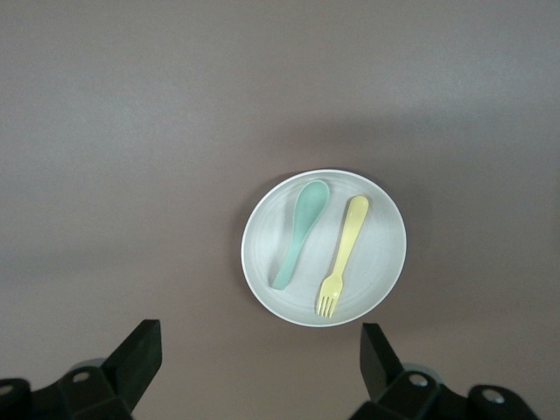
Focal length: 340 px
does point (443, 362) sit closer to the lens than point (364, 176) does
Yes or no?
No
does the plate near (381, 254) sit closer to the lens than point (182, 67) does
Yes or no?
No
does point (192, 168) sit closer to the lens than point (420, 305) does
Yes or no?
Yes
Estimate, in the real 3D scene, the distance from point (102, 254) to the plate near (381, 254).
34.2 cm
Depth estimate for point (102, 254), please.
40.5 cm
What's the camera's distance to point (406, 140)?
40.6 cm
In three-dimensional space, how far apart are point (443, 362) and point (420, 305)?
10.3 cm
Point (406, 140) to point (364, 176), how far?
6.5 cm
